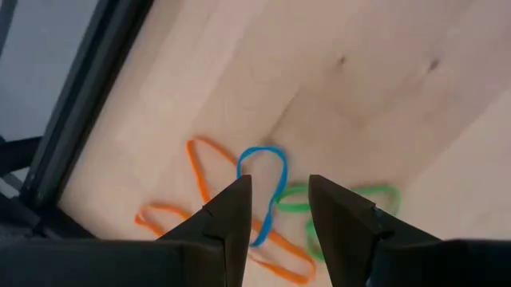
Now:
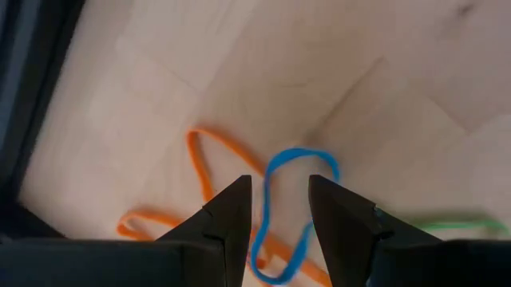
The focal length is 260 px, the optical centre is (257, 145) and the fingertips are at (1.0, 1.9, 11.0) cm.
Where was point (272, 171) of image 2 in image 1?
[241, 162]
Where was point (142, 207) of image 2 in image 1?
[154, 201]
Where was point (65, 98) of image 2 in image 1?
[102, 128]
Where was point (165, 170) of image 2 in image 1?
[172, 170]
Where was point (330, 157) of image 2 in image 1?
[281, 152]
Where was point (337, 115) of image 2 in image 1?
[281, 124]
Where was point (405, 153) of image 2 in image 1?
[326, 146]
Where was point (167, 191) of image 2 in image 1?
[172, 187]
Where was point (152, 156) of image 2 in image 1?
[163, 161]
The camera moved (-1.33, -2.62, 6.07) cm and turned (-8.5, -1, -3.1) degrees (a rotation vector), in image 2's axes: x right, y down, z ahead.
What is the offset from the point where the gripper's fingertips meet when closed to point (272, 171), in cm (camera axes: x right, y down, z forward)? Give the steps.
Same point in image 1: (241, 162)
Lens distortion: small
With the camera's turn undone = (241, 162) rotated by (8.5, 1, 3.1) degrees = (246, 123)
Shift in y = 123 - 171 = -48 px
Pixels from centre = 123 - 145 = -22 px
Depth = (focal length * move down - pixels from centre * move ahead) / shift = (260 * (-2.62) - (-22) * 6.07) / (-48) = (-681.2 - (-133.54)) / (-48) = -547.66 / (-48) = 11.4 cm
Right of the camera = (x - centre x) * depth / focal length = (272 - 257) * 11.4 / 260 = 0.7 cm
Down from the camera = (y - centre y) * depth / focal length = (171 - 145) * 11.4 / 260 = 1.1 cm
Offset = (right, down, depth) - fingertips = (0.7, 1.1, 11.4) - (1.0, 1.9, 11.0) = (-0.3, -0.8, 0.4) cm
Would closing now pinch that exact spot? maybe
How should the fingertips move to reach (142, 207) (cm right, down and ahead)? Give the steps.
Same point in image 1: (154, 201)
Lens distortion: small
With the camera's turn undone = (154, 201) rotated by (8.5, 1, 3.1) degrees = (159, 156)
Shift in y = 156 - 207 = -51 px
Pixels from centre = 156 - 145 = 11 px
Depth = (focal length * move down - pixels from centre * move ahead) / shift = (260 * (-2.62) - 11 * 6.07) / (-51) = (-681.2 - 66.77) / (-51) = -747.97 / (-51) = 14.7 cm
Right of the camera = (x - centre x) * depth / focal length = (142 - 257) * 14.7 / 260 = -6.5 cm
Down from the camera = (y - centre y) * depth / focal length = (207 - 145) * 14.7 / 260 = 3.5 cm
Offset = (right, down, depth) - fingertips = (-6.5, 3.5, 14.7) - (1.0, 1.9, 11.0) = (-7.5, 1.6, 3.7) cm
Would closing now pinch that exact spot? no
